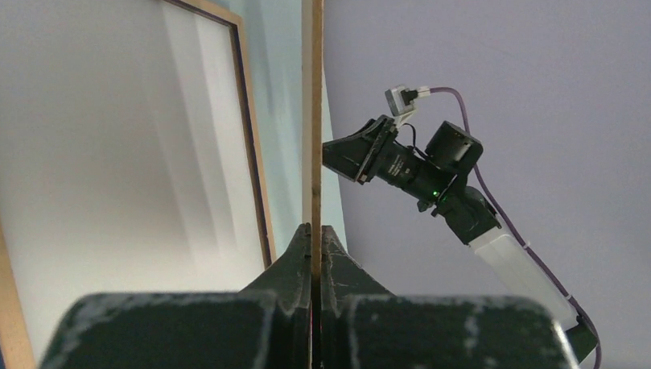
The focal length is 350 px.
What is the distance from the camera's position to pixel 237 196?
1.589ft

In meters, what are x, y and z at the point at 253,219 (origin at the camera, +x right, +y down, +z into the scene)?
(-0.107, 0.052, 0.516)

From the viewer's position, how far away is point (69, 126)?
0.281 metres

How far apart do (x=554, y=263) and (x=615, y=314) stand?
170 mm

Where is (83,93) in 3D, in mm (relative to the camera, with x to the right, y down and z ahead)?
(-208, -78, 293)

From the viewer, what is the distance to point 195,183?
0.411m

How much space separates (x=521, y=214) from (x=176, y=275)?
0.756 m

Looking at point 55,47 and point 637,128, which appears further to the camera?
point 637,128

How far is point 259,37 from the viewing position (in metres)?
0.571

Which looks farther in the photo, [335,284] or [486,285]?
[486,285]

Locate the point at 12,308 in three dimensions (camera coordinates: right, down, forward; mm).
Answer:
(-219, 87, 237)

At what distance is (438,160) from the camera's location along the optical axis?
49.3 centimetres

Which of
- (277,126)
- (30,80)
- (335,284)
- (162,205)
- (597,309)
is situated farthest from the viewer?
(597,309)

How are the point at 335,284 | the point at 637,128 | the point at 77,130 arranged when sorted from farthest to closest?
1. the point at 637,128
2. the point at 77,130
3. the point at 335,284

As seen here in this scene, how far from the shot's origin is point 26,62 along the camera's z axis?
0.842 ft

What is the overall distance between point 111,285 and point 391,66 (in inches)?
29.13

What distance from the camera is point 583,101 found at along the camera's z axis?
72.1 cm

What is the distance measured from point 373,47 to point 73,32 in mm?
676

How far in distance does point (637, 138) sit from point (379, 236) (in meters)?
0.589

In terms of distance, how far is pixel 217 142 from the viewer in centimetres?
45.4

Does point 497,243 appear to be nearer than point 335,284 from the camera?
No

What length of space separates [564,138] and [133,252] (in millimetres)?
832

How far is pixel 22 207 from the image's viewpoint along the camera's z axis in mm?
247
